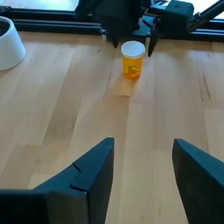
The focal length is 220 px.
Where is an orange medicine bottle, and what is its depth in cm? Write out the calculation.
Pixel: (133, 59)
Edge pixels: (133, 41), (133, 79)
Span in pixels = 79 − 41 = 38 px
Real span ≈ 7.8 cm
Depth = focal length × real span / span in pixels = 220 × 7.8 / 38 = 45.2 cm
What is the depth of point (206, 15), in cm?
49.7
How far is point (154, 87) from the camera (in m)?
0.45
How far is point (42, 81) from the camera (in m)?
0.47
